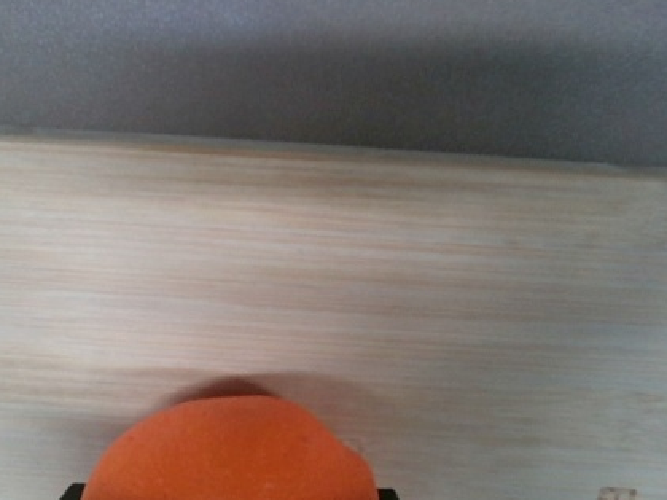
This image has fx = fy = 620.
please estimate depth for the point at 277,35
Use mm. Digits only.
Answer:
143
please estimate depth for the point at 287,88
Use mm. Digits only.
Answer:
147
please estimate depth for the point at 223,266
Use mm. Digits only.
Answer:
146
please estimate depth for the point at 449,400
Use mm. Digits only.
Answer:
161
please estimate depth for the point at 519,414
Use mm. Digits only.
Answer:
164
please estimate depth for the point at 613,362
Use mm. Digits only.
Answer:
161
